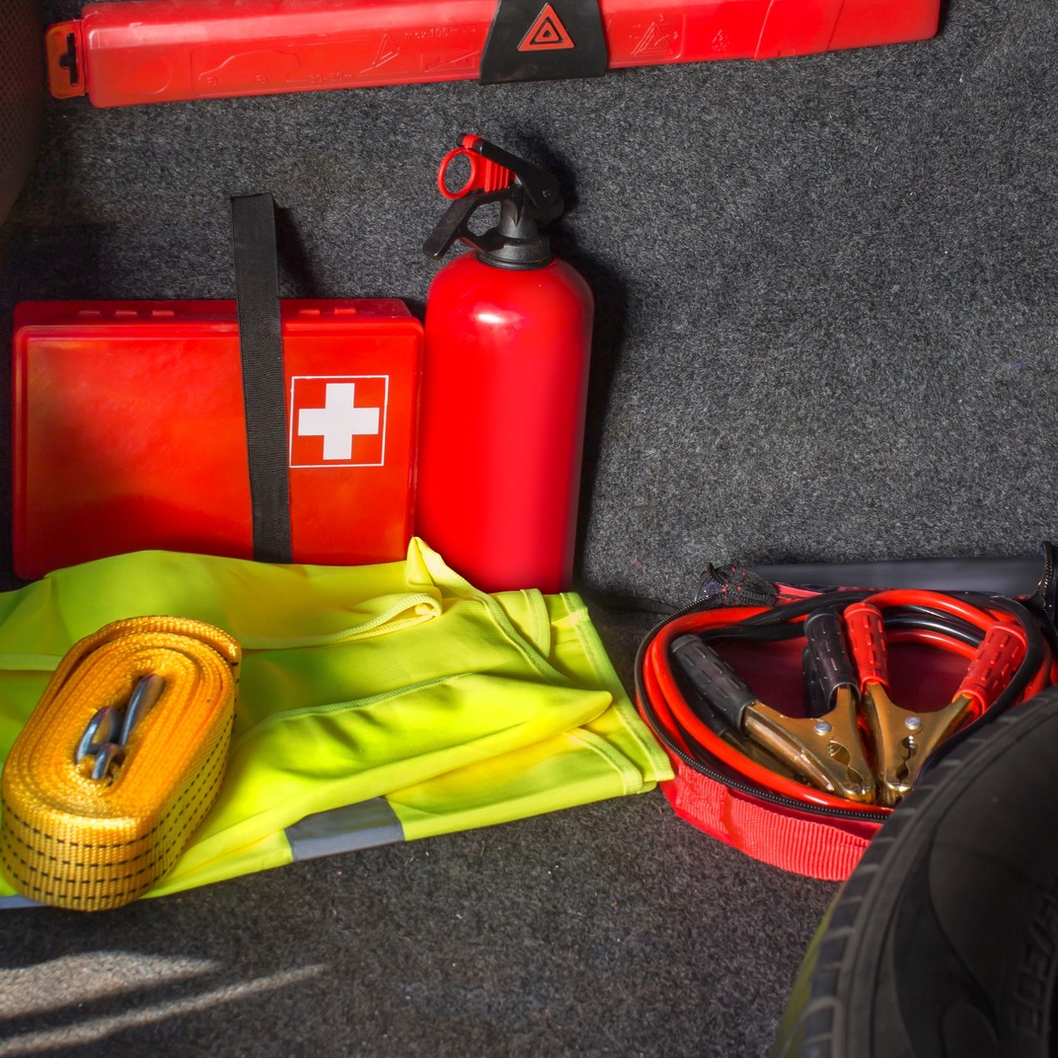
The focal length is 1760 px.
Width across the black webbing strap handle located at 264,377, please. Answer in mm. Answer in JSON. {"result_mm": 26}
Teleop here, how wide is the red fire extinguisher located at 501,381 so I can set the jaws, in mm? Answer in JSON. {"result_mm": 97}
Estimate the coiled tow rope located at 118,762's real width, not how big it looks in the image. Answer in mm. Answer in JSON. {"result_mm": 102}
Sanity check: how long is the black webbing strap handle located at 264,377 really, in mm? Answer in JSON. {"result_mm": 227}
